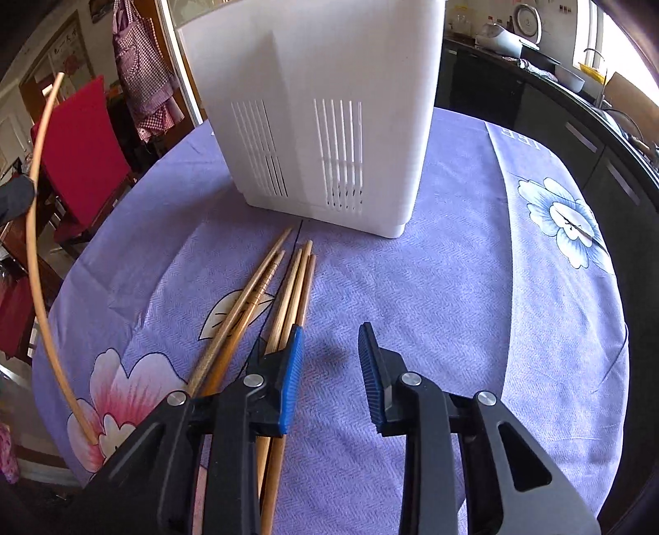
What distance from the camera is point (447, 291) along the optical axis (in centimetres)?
14.4

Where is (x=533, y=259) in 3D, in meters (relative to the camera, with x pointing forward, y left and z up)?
(0.150, -0.161, 0.010)

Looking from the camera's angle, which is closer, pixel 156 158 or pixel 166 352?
pixel 166 352

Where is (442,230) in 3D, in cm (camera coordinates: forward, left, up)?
(17.0, -8.4, 3.0)

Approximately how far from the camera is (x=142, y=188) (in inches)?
9.85

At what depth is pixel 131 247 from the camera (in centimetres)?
19.3

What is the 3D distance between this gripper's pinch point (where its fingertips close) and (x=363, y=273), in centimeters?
4.9

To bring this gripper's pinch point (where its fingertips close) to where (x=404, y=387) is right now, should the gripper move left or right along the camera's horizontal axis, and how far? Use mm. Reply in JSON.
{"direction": "right", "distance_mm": 24}

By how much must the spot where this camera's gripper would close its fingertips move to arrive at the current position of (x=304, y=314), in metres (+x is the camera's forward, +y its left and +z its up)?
(0.014, 0.014, 0.012)

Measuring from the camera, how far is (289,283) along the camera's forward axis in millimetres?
152

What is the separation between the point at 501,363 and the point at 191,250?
22.9 centimetres

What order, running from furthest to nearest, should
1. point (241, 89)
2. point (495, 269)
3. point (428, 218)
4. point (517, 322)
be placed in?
1. point (428, 218)
2. point (495, 269)
3. point (517, 322)
4. point (241, 89)

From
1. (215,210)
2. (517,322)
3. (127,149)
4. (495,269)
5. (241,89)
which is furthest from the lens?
(127,149)

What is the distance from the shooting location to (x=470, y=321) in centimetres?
13.3

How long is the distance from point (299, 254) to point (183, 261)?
0.311 ft

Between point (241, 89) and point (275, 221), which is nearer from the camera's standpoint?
point (241, 89)

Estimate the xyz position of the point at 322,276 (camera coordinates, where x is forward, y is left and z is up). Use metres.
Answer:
(0.158, 0.003, -0.003)

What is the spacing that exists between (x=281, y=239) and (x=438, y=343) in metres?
0.121

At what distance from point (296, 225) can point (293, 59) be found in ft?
0.384

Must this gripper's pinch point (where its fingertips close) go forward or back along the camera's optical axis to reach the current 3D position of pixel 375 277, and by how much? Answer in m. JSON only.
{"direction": "forward", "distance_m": 0.025}

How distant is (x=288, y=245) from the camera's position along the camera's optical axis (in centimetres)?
17.4

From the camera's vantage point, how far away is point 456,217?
17.6 cm

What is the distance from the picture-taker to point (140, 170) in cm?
172.9

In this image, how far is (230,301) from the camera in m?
0.153

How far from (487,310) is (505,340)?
23mm
